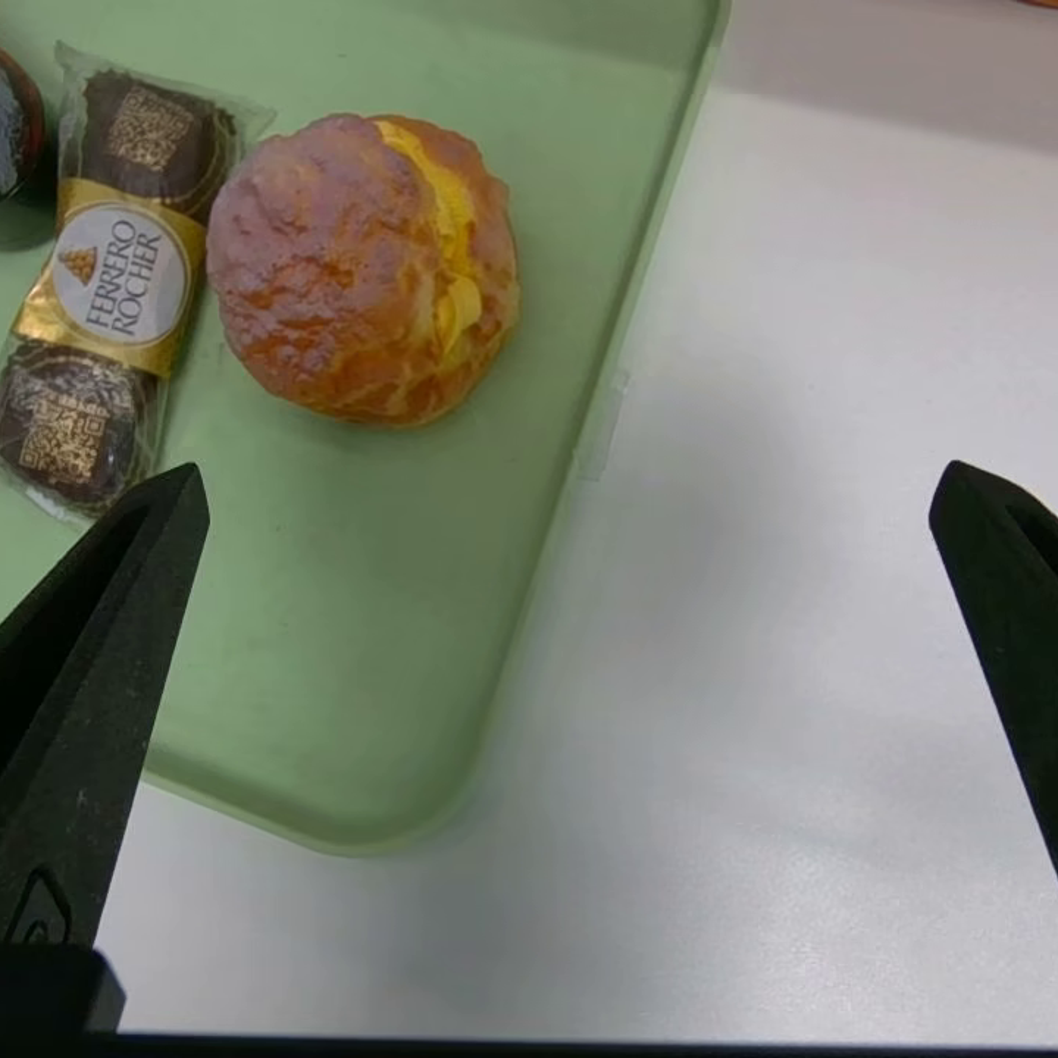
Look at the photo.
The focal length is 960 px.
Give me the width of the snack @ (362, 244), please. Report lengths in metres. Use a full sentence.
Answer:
The width across the snack @ (362, 244) works out to 0.072 m.
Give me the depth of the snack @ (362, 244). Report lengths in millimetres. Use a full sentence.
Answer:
Relative to the camera, the snack @ (362, 244) sits at a depth of 207 mm.
